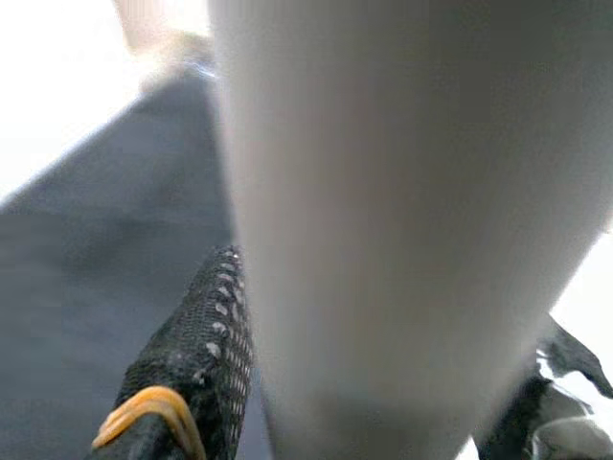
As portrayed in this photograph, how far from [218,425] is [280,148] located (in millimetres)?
44

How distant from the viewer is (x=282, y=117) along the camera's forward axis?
48mm

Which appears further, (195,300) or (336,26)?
(195,300)

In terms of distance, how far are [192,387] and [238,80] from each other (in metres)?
0.043

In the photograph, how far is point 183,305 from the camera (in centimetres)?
6.8

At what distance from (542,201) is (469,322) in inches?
0.77

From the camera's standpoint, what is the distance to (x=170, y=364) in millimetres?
57

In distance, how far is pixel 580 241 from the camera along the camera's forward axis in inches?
2.03

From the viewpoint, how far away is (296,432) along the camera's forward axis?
0.216ft

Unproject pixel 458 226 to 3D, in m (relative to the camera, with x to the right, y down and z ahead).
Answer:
(0.019, 0.000, 0.048)

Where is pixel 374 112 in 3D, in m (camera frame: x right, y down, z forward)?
(0.008, -0.013, 0.045)

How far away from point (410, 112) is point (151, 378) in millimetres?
51

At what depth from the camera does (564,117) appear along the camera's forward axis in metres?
0.044

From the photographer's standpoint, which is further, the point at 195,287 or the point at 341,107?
the point at 195,287

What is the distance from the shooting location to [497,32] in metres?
0.041

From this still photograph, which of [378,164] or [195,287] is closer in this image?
[378,164]

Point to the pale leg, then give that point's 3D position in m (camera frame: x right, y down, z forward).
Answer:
[412, 219], at (0.013, -0.001, 0.048)

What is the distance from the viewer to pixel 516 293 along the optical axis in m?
0.054
